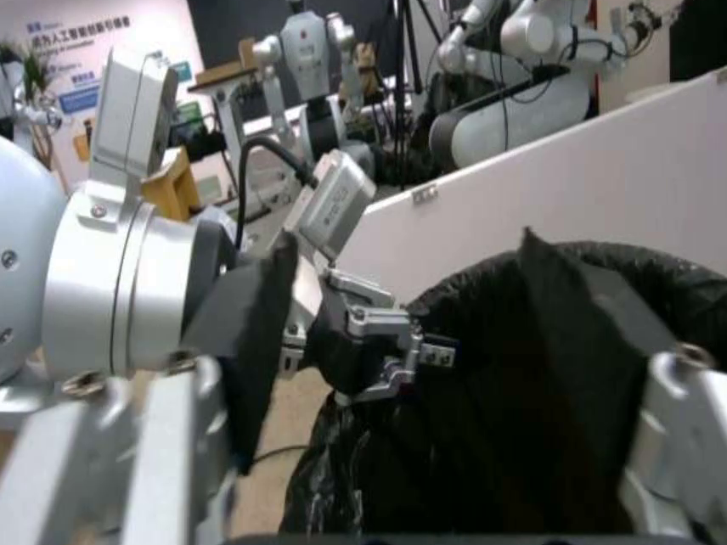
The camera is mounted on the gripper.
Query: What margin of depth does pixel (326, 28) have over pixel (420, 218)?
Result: ~174.0 cm
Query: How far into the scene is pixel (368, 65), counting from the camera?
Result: ~311.1 cm
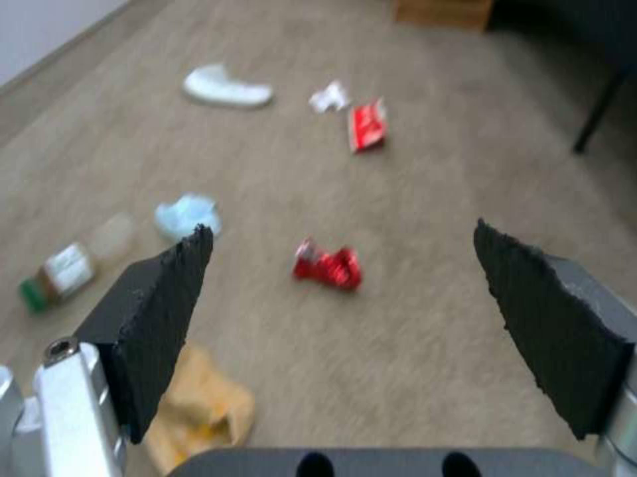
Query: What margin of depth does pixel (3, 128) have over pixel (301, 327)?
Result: ~26.8 cm
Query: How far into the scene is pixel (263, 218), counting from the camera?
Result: ~66.2 cm
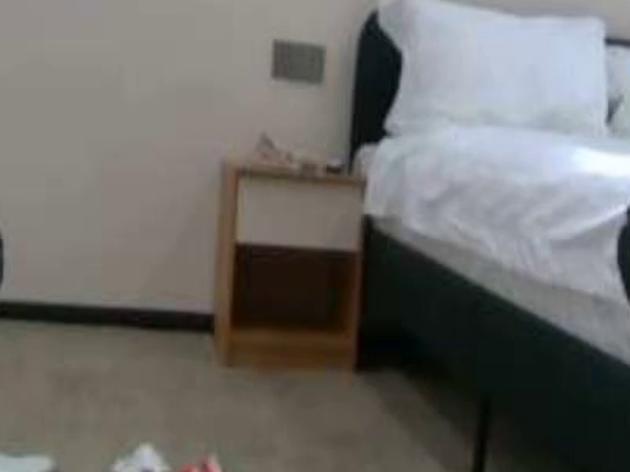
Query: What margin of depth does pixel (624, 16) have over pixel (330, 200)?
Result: ~53.6 cm
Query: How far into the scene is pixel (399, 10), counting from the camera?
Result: ~246.0 cm
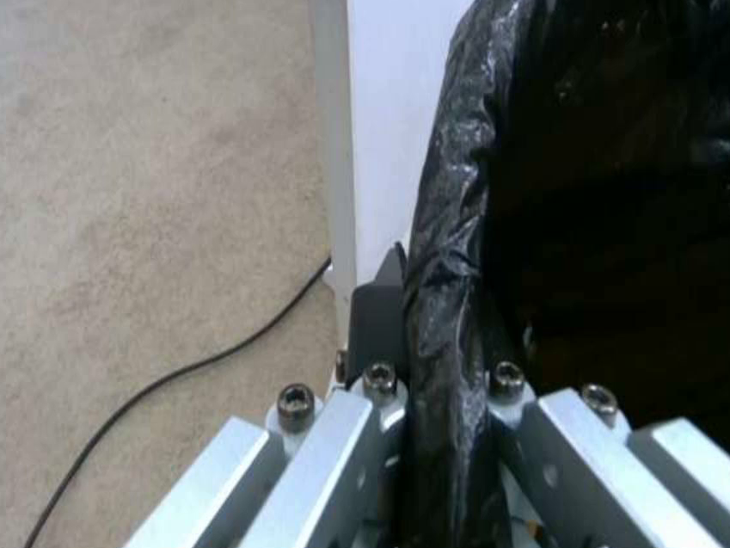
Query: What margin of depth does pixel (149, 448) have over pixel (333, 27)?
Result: ~30.4 cm
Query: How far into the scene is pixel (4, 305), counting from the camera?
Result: ~61.6 cm
